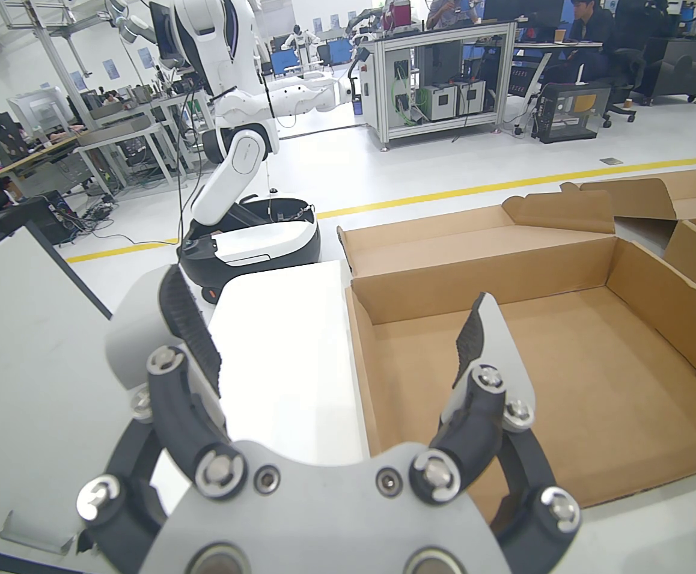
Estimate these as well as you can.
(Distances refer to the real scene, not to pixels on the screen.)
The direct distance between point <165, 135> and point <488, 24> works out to 321 centimeters.
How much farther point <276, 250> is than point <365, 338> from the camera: 101 centimeters.
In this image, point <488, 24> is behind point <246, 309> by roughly 191 centimeters.
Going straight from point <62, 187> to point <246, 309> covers 368 centimeters.
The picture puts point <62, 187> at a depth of 258 centimeters.
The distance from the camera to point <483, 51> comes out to 287 centimeters.
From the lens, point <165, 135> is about 279 centimeters away.
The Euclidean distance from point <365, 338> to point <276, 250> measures 109 centimeters.
